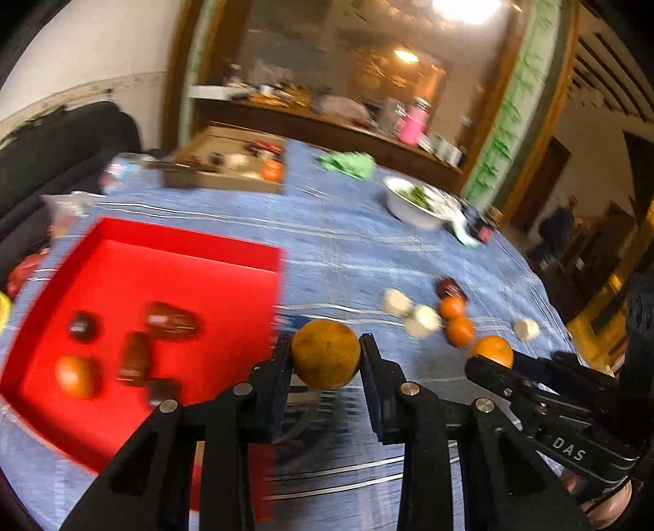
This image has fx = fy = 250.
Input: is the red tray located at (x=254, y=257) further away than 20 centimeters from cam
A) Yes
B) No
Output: A) Yes
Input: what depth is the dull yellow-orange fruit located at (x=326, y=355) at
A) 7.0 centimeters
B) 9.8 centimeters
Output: B) 9.8 centimeters
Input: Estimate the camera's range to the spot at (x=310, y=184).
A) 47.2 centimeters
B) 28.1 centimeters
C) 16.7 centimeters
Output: A) 47.2 centimeters
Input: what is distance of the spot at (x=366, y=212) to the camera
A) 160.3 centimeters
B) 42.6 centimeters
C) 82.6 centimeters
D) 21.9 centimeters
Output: B) 42.6 centimeters
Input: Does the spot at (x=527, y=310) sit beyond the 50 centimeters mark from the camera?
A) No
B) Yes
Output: A) No
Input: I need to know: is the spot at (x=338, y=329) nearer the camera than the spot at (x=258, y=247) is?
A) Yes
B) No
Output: A) Yes
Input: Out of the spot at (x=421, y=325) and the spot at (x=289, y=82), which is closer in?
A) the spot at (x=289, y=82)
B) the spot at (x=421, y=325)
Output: B) the spot at (x=421, y=325)
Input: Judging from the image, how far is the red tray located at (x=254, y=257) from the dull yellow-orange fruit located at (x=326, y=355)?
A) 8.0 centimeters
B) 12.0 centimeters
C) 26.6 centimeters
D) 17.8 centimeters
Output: D) 17.8 centimeters
